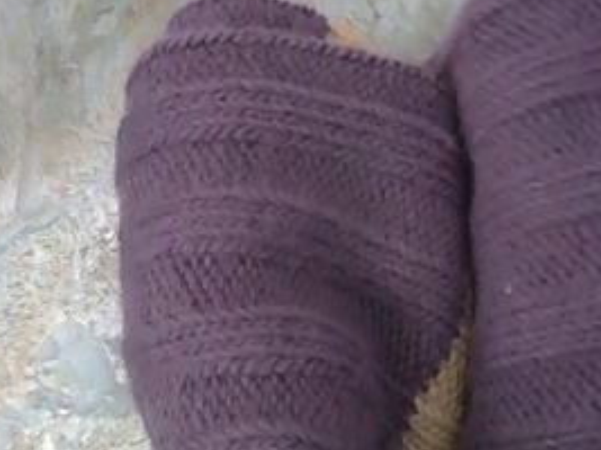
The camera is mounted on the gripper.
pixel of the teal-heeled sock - not in frame
